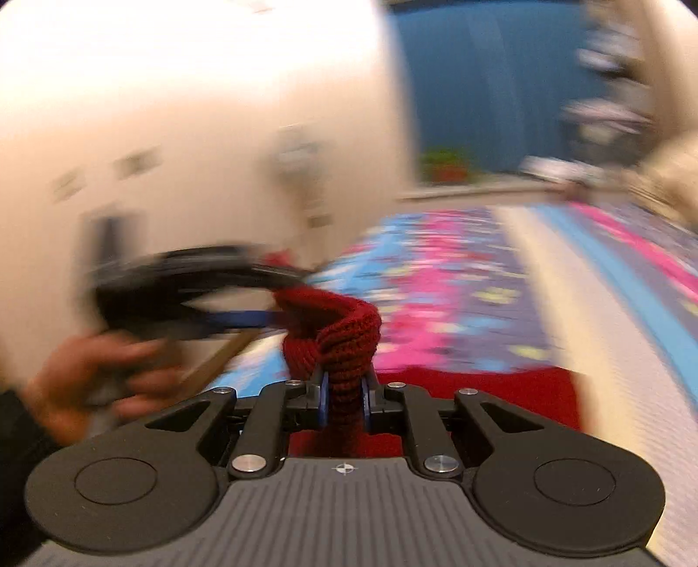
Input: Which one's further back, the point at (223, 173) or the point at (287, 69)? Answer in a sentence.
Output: I'd go with the point at (287, 69).
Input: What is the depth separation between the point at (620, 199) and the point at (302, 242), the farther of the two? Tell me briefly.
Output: 0.84 meters farther.
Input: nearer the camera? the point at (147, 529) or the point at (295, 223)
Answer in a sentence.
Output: The point at (147, 529) sits closer.
